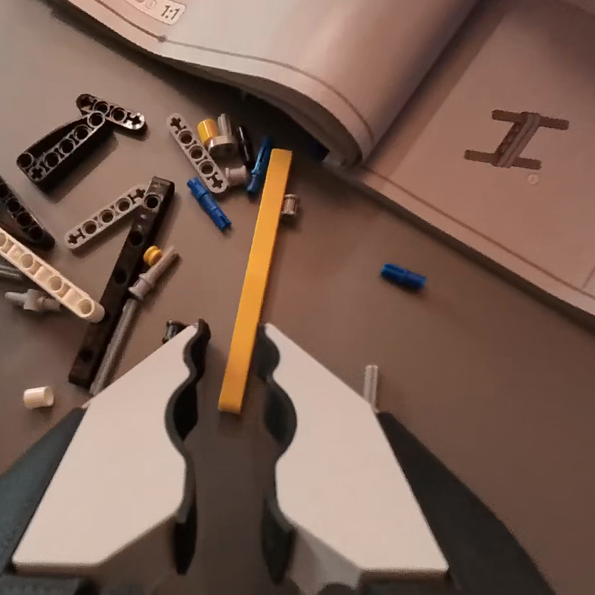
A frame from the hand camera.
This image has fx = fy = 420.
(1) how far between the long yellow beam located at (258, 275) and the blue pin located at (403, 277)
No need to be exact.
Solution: 53 millimetres
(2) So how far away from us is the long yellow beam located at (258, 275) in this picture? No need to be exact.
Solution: 160 millimetres
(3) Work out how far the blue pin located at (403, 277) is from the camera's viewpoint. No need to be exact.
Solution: 166 millimetres
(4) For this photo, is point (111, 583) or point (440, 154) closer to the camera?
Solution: point (111, 583)
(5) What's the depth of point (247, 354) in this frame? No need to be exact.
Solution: 151 millimetres
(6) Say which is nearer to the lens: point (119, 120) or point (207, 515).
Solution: point (207, 515)
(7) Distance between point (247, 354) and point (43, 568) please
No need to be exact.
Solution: 103 millimetres
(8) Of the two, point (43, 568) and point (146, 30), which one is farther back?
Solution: point (146, 30)
